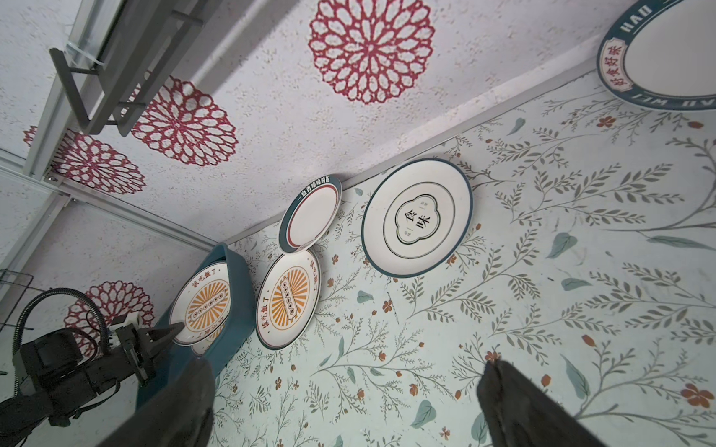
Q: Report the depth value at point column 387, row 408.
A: 13in.
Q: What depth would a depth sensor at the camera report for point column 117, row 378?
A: 20in.
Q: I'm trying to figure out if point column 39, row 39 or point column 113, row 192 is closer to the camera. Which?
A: Point column 39, row 39.
